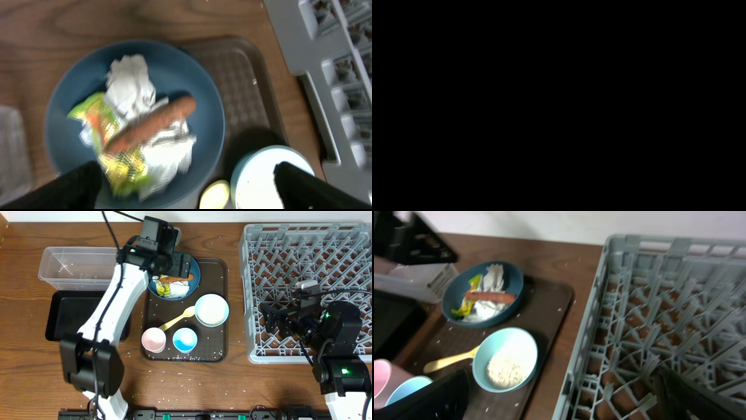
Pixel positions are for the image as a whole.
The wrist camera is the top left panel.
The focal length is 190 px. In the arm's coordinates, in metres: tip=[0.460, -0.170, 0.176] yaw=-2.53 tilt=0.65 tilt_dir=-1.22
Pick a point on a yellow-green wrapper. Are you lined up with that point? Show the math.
Yellow-green wrapper: pixel (116, 168)
Where the gripper would land if lowered straight down: (164, 150)
Offset right in the image ≈ -0.056 m
Offset up in the image ≈ -0.022 m
Image right, in the arm's axes = (cos(yaw), sin(yaw)) = (cos(-2.53), sin(-2.53)) = (-0.819, -0.574)
Image up, in the arm's axes = (-sin(yaw), cos(yaw)) = (0.574, -0.819)
Move = offset right × image right + offset up × image up = -0.056 × (-0.819, -0.574) + (-0.022) × (0.574, -0.819) = (0.033, 0.050) m
Goal = tip + move = (0.460, -0.170) + (0.033, 0.050) = (0.493, -0.120) m
Distance to move = √(0.033² + 0.050²) = 0.060 m
Lined up (within 0.02 m)? 0.060 ≥ 0.02, so no
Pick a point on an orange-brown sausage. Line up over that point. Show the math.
Orange-brown sausage: pixel (151, 123)
Where the gripper would land if lowered straight down: (164, 150)
Offset right in the image ≈ -0.016 m
Offset up in the image ≈ 0.033 m
Image right, in the arm's axes = (cos(yaw), sin(yaw)) = (cos(-2.53), sin(-2.53)) = (-0.819, -0.574)
Image up, in the arm's axes = (-sin(yaw), cos(yaw)) = (0.574, -0.819)
Move = offset right × image right + offset up × image up = -0.016 × (-0.819, -0.574) + 0.033 × (0.574, -0.819) = (0.032, -0.018) m
Goal = tip + move = (0.460, -0.170) + (0.032, -0.018) = (0.492, -0.188) m
Distance to move = √(0.032² + (-0.018)²) = 0.037 m
Lined up already (within 0.02 m)? 0.037 ≥ 0.02, so no
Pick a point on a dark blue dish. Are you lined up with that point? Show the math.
Dark blue dish: pixel (200, 87)
Where the gripper would land if lowered straight down: (164, 150)
Offset right in the image ≈ 0.045 m
Offset up in the image ≈ 0.081 m
Image right, in the arm's axes = (cos(yaw), sin(yaw)) = (cos(-2.53), sin(-2.53)) = (-0.819, -0.574)
Image up, in the arm's axes = (-sin(yaw), cos(yaw)) = (0.574, -0.819)
Move = offset right × image right + offset up × image up = 0.045 × (-0.819, -0.574) + 0.081 × (0.574, -0.819) = (0.010, -0.092) m
Goal = tip + move = (0.460, -0.170) + (0.010, -0.092) = (0.470, -0.262) m
Distance to move = √(0.010² + (-0.092)²) = 0.093 m
Lined up (within 0.02 m)? 0.093 ≥ 0.02, so no
